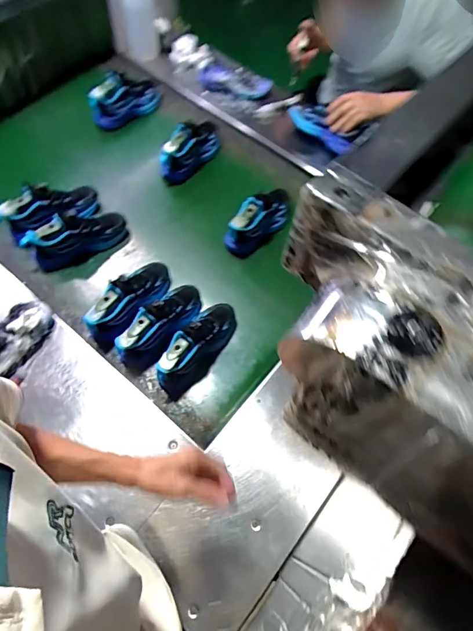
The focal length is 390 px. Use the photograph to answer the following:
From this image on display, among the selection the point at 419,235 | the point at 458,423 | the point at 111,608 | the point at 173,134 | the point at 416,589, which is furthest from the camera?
the point at 173,134

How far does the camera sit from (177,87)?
1.527 meters

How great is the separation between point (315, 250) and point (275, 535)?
65.8 centimetres

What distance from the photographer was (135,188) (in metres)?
1.238

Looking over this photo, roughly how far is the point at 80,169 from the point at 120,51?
0.872 m

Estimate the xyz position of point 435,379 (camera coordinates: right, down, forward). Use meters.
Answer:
(0.112, 0.036, 0.222)

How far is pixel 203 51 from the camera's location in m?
1.654

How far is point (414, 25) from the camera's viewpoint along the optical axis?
3.399 feet

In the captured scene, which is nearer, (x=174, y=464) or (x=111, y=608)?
(x=111, y=608)

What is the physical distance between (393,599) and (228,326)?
25.45 inches

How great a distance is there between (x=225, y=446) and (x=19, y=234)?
0.727 m

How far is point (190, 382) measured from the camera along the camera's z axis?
941mm

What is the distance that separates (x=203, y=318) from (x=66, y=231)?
408 mm

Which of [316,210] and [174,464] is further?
[174,464]

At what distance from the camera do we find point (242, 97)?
4.834 feet

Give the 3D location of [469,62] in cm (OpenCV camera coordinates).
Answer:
(20.2, -21.9, 34.2)

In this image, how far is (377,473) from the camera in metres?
0.345

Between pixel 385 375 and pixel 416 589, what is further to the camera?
pixel 416 589

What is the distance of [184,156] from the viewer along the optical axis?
1.214 metres

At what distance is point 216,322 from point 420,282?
2.305ft

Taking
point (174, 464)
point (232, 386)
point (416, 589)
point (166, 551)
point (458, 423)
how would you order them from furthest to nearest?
point (232, 386)
point (166, 551)
point (174, 464)
point (416, 589)
point (458, 423)

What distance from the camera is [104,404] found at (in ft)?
2.865

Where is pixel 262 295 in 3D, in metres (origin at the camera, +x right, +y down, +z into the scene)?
(0.071, -0.054, 1.064)
